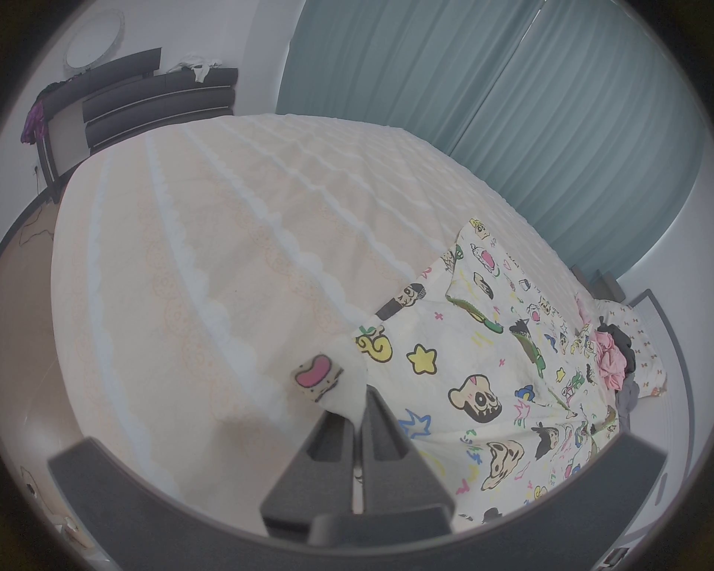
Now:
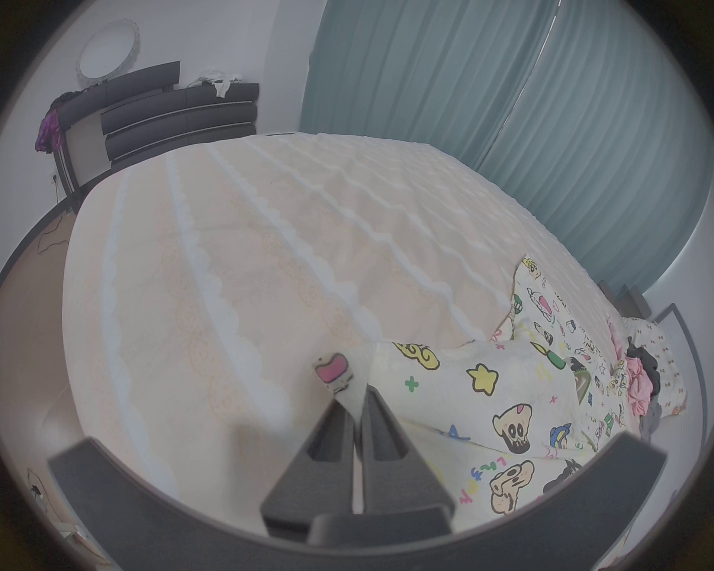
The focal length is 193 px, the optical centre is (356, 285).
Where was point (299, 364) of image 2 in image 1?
[225, 264]
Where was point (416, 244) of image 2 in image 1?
[352, 196]
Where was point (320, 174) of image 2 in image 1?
[277, 145]
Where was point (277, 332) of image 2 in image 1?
[214, 245]
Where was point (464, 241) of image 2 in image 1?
[406, 199]
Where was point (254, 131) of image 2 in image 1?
[230, 114]
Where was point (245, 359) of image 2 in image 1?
[187, 261]
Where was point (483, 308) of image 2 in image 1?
[410, 247]
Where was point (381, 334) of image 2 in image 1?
[298, 250]
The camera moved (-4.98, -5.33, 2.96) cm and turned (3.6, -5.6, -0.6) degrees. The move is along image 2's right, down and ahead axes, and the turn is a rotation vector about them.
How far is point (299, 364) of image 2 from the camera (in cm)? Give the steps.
Match in image 1: (225, 264)
Lens distortion: too large to triangulate
Depth ≈ 10.4 cm
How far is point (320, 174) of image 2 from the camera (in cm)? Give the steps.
Match in image 1: (277, 145)
Lens distortion: too large to triangulate
Depth ≈ 26.8 cm
